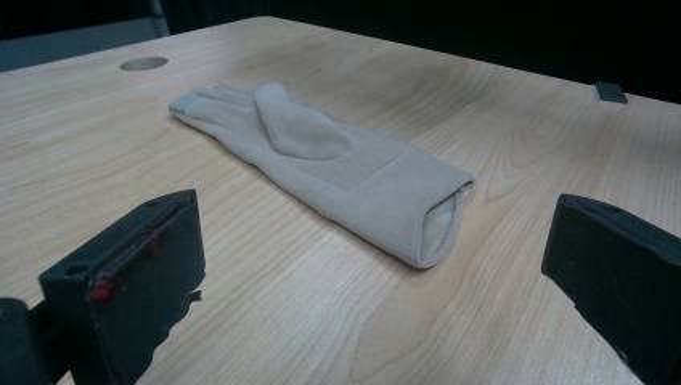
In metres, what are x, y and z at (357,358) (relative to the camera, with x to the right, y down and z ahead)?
(0.006, 0.062, 0.130)

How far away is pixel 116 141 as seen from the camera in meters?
0.255

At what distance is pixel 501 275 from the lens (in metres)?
0.161

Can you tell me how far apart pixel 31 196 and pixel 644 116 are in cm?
44.9

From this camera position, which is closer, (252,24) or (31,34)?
(252,24)

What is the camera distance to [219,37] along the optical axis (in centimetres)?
47.2

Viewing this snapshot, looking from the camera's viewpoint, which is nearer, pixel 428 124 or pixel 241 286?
pixel 241 286

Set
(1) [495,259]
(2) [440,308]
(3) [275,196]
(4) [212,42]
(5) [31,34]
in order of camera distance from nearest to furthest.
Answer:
1. (2) [440,308]
2. (1) [495,259]
3. (3) [275,196]
4. (4) [212,42]
5. (5) [31,34]

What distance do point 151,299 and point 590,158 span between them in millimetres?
273

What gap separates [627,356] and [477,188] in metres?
0.149

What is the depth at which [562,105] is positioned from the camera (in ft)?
1.001

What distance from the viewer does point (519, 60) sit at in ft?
1.372

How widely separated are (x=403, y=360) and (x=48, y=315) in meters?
0.111

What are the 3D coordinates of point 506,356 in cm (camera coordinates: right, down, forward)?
(6.3, 6.2, 13.1)

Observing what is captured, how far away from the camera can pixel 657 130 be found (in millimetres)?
269

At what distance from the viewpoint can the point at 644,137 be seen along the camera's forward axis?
26.2 cm

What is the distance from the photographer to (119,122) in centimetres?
27.7

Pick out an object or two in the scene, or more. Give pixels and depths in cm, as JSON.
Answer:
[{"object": "flat glove", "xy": [322, 164], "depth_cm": 22.8}]
